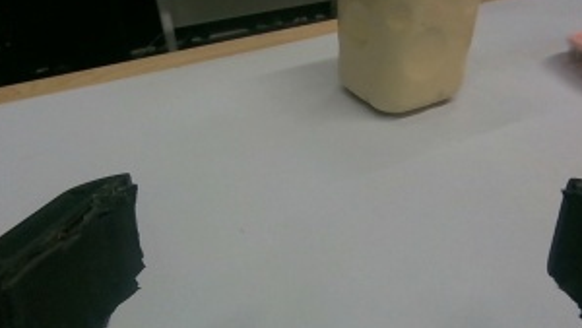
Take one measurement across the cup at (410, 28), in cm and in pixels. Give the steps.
Real span ≈ 9.5 cm
Edges: (340, 28), (472, 28)
Span in the image = 472 - 340 = 132 px
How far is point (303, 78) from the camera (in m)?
0.387
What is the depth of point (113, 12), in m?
1.507
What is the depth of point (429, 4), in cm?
27.4
